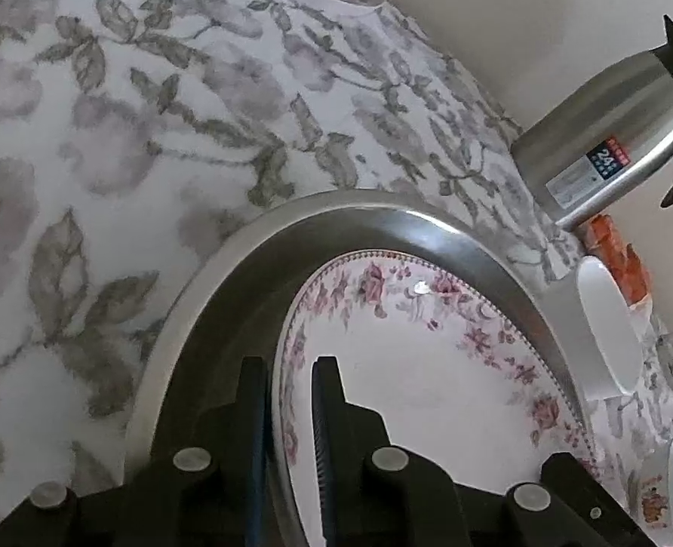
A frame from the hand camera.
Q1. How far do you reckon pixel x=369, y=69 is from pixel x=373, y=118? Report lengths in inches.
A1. 2.9 in

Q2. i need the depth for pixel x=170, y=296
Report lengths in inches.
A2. 7.3 in

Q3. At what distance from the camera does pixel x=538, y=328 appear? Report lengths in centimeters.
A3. 21.7 cm

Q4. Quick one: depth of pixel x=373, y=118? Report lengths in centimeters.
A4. 34.9 cm

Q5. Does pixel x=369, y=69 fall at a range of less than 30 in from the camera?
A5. yes

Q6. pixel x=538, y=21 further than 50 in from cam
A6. no

